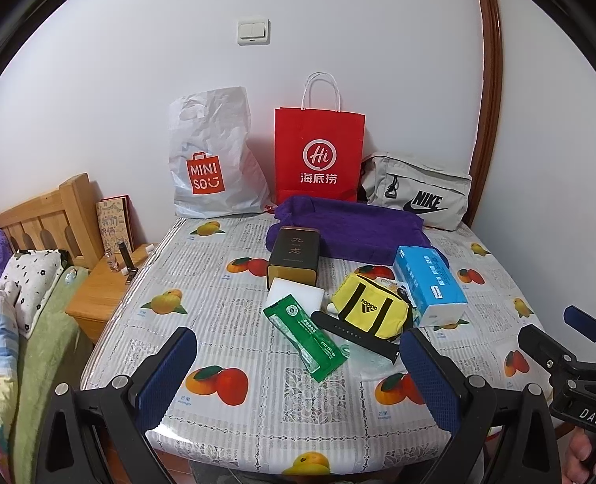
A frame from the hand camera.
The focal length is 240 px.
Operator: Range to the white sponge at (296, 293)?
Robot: The white sponge at (296, 293) sits 0.353 m from the camera.
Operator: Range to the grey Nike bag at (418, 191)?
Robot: The grey Nike bag at (418, 191) sits 0.602 m from the camera.
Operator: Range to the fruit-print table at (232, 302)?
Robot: The fruit-print table at (232, 302) sits 0.382 m from the camera.
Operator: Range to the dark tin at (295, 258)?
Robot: The dark tin at (295, 258) sits 0.386 m from the camera.
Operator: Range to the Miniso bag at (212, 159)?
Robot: The Miniso bag at (212, 159) sits 0.498 m from the camera.
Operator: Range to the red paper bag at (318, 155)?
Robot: The red paper bag at (318, 155) sits 0.596 m from the camera.
